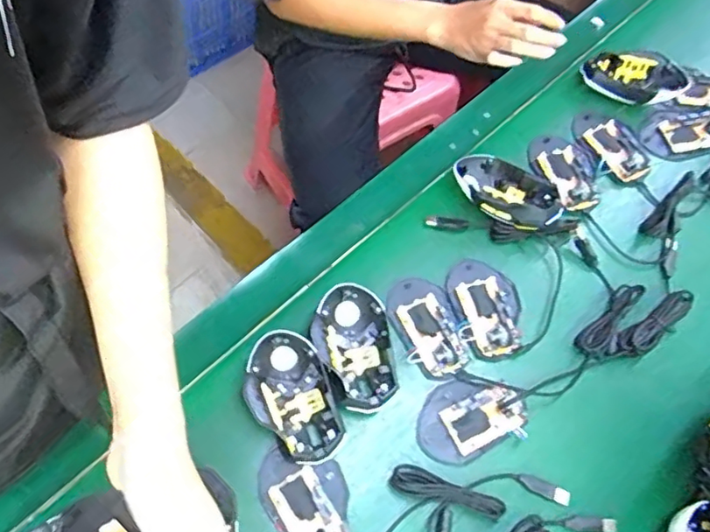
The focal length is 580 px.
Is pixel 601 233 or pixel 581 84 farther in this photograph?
pixel 581 84

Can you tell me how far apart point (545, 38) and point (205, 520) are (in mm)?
658

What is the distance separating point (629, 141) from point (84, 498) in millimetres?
694

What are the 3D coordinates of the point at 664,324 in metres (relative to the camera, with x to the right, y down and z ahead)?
(0.317, 0.060, 0.622)

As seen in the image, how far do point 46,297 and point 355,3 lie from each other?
2.051 ft

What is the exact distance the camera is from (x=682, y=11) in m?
0.914

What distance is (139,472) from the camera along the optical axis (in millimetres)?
333

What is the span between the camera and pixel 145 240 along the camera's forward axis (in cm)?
36.3

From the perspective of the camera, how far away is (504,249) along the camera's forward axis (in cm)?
66.1

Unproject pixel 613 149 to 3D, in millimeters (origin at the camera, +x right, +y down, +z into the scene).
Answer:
(306, -139, 714)

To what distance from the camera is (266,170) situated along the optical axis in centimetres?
135.9

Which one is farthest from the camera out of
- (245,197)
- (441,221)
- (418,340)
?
(245,197)

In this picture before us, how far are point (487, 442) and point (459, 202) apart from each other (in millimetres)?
264

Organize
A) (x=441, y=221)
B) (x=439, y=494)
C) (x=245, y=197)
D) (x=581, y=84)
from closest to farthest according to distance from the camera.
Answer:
(x=439, y=494), (x=441, y=221), (x=581, y=84), (x=245, y=197)

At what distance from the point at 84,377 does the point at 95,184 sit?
136mm

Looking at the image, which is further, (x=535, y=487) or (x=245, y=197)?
(x=245, y=197)

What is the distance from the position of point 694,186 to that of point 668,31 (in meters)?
0.349

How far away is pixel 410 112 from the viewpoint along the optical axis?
1103 mm

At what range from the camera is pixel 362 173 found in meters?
0.877

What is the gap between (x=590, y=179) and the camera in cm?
69.7

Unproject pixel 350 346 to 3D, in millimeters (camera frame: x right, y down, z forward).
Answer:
(-5, 80, 581)

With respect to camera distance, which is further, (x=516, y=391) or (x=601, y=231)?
(x=601, y=231)

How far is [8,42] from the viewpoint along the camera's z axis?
0.776 ft
